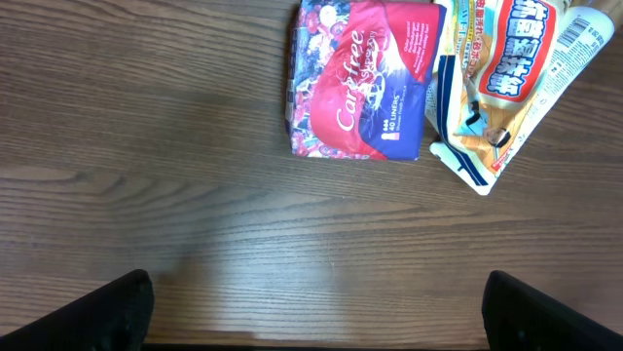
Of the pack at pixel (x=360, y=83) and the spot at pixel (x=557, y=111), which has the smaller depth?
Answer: The pack at pixel (x=360, y=83)
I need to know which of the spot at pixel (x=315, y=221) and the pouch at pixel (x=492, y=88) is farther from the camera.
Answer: The spot at pixel (x=315, y=221)
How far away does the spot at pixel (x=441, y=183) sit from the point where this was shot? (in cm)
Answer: 35.7 centimetres
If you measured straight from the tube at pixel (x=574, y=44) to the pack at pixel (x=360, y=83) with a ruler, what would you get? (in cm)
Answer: 20.7 centimetres
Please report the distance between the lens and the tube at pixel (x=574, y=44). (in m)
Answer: 0.284 metres
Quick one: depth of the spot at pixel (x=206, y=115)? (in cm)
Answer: 30.4 centimetres
